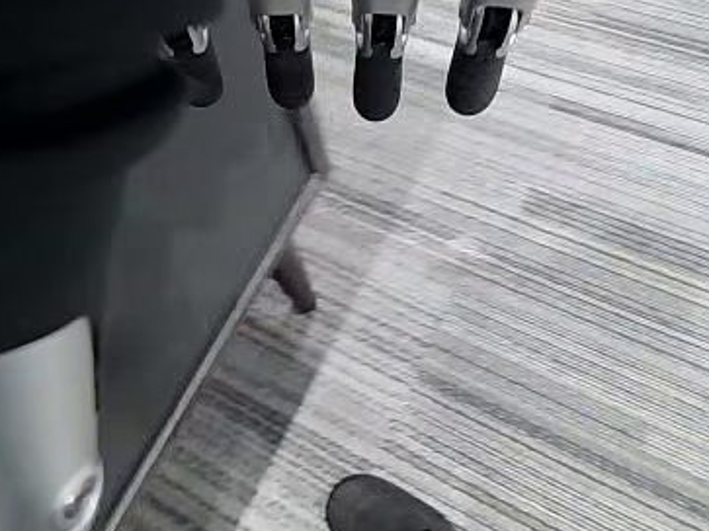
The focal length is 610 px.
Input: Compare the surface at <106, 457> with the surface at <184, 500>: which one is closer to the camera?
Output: surface at <106, 457>
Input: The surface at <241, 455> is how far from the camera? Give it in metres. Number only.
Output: 0.554
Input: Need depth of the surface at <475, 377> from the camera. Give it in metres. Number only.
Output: 0.557
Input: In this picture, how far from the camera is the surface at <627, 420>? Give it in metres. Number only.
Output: 0.531
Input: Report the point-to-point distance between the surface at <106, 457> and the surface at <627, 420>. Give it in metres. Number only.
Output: 0.424
